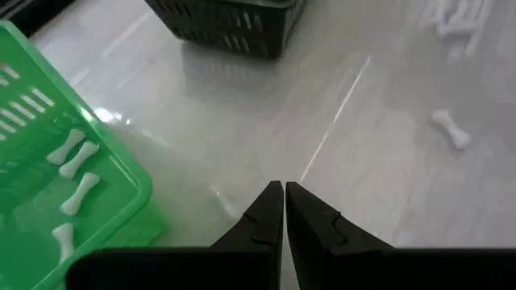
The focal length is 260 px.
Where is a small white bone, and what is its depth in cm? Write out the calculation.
Location: (56, 158)
Edges: (52, 163), (80, 131)
Size in the image = sqrt((80 - 52)^2 + (163 - 131)^2) = 43 px
True size: about 2.5 cm
Depth = focal length * true size / size in the image = 260 * 2.5 / 43 = 15.1 cm
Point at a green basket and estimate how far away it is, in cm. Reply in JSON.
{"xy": [117, 221], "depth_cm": 8.7}
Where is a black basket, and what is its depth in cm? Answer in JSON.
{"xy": [243, 26], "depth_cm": 15.6}
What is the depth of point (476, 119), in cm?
15.2
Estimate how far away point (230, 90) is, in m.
0.18
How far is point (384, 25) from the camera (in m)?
0.20
